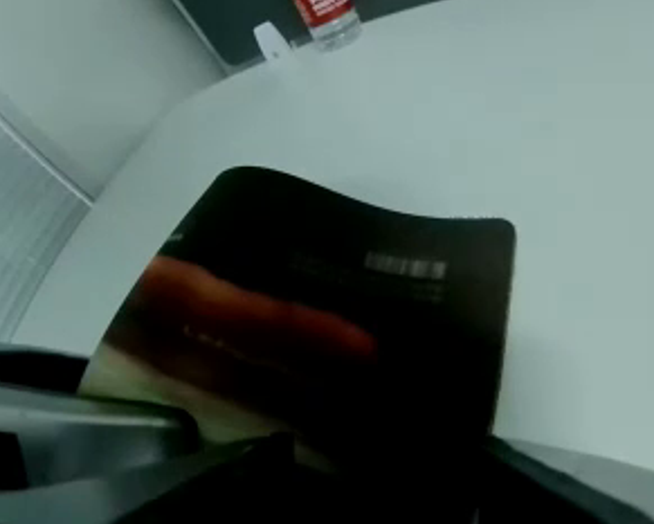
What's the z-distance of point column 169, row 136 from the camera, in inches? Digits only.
21.4

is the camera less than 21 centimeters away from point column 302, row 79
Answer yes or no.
No

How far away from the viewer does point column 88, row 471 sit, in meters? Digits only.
0.094

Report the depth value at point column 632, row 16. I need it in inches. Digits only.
7.0

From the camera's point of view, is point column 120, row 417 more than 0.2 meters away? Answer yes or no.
No

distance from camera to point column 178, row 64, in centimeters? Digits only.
71.6

